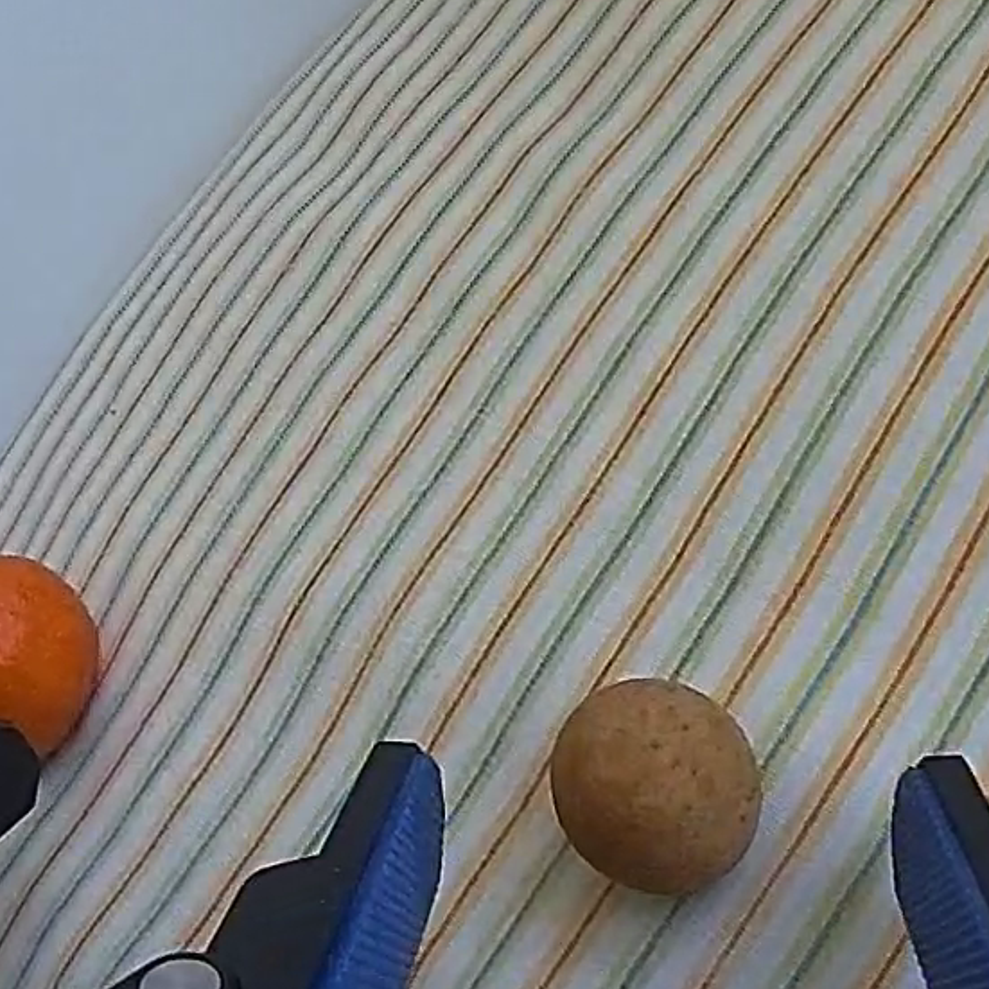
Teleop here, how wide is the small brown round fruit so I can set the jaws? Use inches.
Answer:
1.0 in.
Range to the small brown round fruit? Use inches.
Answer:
4.5 in.
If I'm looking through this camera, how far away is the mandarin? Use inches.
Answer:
6.2 in.
